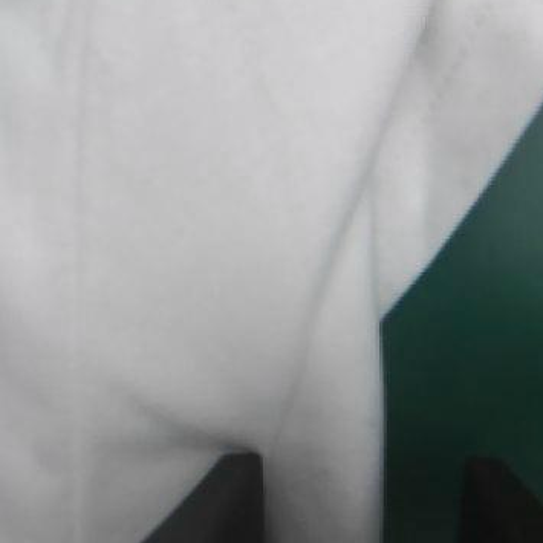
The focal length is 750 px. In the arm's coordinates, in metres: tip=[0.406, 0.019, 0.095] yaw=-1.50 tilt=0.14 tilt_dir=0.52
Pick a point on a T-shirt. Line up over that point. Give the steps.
T-shirt: at (156, 198)
Spot straight below the gripper: (363, 494)
Error right in the picture: about -0.034 m
Error up in the picture: about 0.049 m
Picture right, in the arm's axes = (cos(yaw), sin(yaw)) = (cos(-1.50), sin(-1.50)) = (0.071, -0.997)
Picture up, in the arm's axes = (-sin(yaw), cos(yaw)) = (0.997, 0.071)
Move = error right * picture right + error up * picture up = -0.034 * (0.071, -0.997) + 0.049 * (0.997, 0.071) = (0.046, 0.037) m
Target = tip + move = (0.406, 0.019) + (0.046, 0.037) = (0.452, 0.056) m
Length of the move = sqrt(0.046^2 + 0.037^2) = 0.059 m
Lined up already (within 0.02 m)? 0.059 >= 0.02, so no
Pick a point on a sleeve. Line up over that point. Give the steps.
Sleeve: at (499, 40)
Spot straight below the gripper: (363, 494)
Error right in the picture: about 0.018 m
Error up in the picture: about 0.073 m
Picture right, in the arm's axes = (cos(yaw), sin(yaw)) = (cos(-1.50), sin(-1.50)) = (0.071, -0.997)
Picture up, in the arm's axes = (-sin(yaw), cos(yaw)) = (0.997, 0.071)
Move = error right * picture right + error up * picture up = 0.018 * (0.071, -0.997) + 0.073 * (0.997, 0.071) = (0.074, -0.013) m
Target = tip + move = (0.406, 0.019) + (0.074, -0.013) = (0.480, 0.006) m
Length of the move = sqrt(0.074^2 + (-0.013)^2) = 0.075 m
Lined up already (within 0.02 m)? 0.075 >= 0.02, so no
